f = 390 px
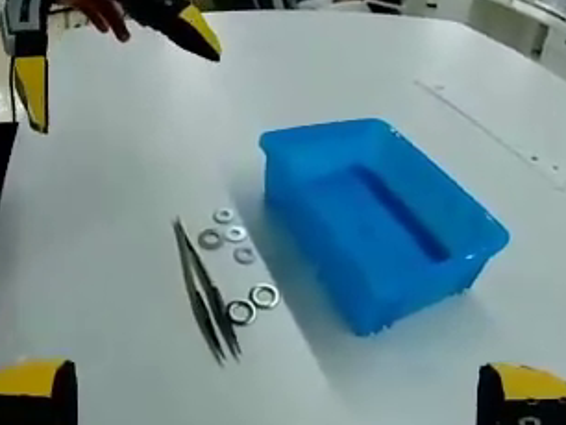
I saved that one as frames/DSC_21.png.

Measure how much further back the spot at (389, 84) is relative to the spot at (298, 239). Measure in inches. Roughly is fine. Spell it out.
eleven inches
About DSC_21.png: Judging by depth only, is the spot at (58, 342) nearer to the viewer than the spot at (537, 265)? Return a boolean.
true
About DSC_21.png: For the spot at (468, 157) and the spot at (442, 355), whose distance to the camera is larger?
the spot at (468, 157)
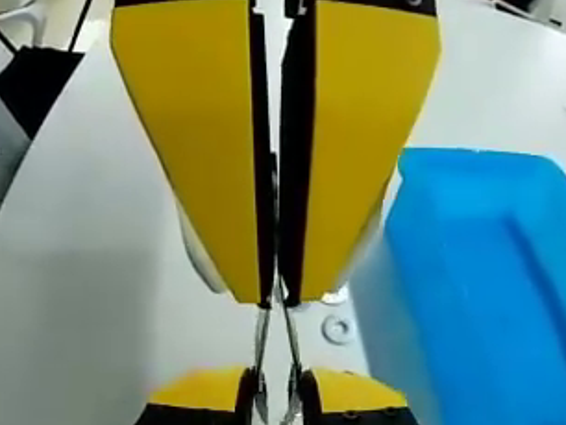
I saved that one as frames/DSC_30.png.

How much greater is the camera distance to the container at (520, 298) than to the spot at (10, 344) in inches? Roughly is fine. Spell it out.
two inches
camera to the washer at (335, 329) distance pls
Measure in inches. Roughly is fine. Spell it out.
seven inches
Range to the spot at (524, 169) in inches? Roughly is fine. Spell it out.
eight inches
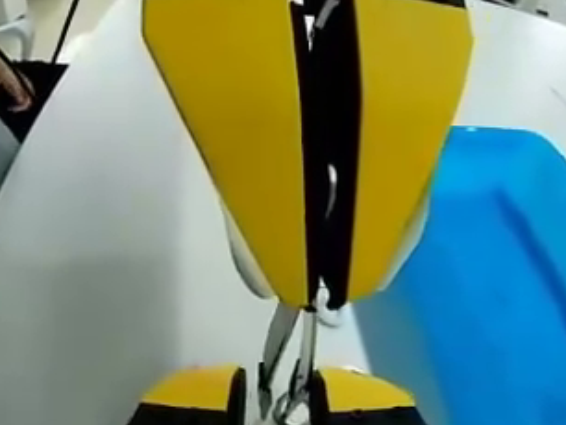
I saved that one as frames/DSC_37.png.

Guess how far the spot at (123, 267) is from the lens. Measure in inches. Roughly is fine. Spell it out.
seven inches
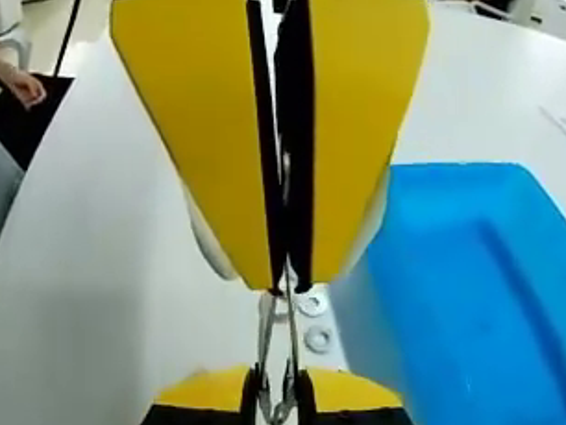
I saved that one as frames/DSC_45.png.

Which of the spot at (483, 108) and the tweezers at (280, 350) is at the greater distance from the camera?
the spot at (483, 108)
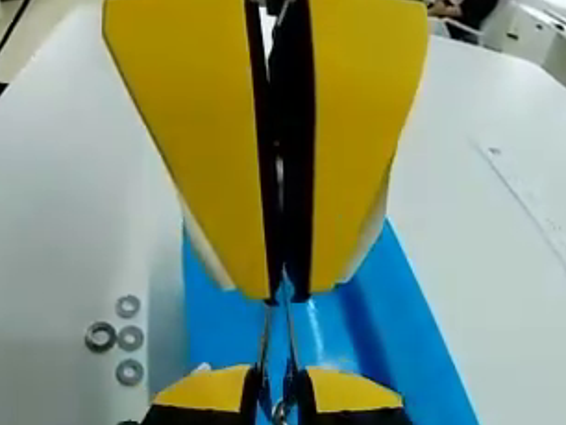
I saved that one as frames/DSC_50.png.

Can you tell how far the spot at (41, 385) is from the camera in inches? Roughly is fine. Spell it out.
seven inches
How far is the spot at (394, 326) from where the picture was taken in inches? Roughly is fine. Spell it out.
eight inches
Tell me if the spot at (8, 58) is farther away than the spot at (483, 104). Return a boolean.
true
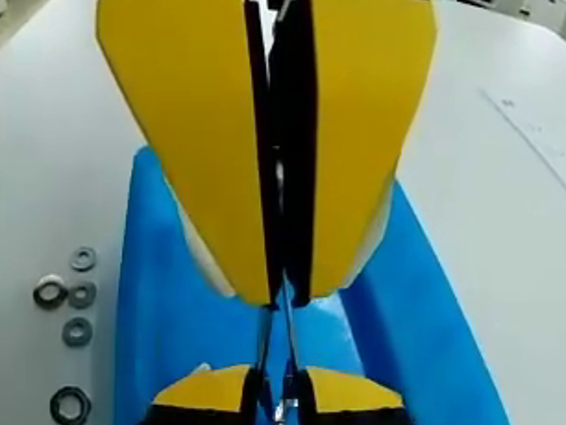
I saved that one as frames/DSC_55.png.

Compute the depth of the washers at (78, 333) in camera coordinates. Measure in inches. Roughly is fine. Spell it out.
six inches
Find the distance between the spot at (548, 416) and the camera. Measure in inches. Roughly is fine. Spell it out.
six inches
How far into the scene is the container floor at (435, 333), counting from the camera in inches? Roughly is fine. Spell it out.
six inches
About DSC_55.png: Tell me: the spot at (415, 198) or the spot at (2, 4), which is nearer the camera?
the spot at (415, 198)
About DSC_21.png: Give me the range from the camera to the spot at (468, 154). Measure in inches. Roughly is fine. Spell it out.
seventeen inches
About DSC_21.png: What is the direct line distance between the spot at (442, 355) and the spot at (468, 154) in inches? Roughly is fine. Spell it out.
eleven inches
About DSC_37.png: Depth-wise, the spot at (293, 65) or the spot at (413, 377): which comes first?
the spot at (293, 65)
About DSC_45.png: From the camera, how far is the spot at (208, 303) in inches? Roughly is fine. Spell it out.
eight inches
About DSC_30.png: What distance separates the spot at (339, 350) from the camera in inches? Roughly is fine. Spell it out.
seven inches
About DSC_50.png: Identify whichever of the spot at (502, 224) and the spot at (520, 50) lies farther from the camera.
the spot at (520, 50)
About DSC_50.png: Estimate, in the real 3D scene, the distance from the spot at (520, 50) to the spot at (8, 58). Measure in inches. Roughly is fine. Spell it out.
one hundred fifty-eight inches
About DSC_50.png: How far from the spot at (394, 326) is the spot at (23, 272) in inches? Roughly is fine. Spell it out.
nine inches
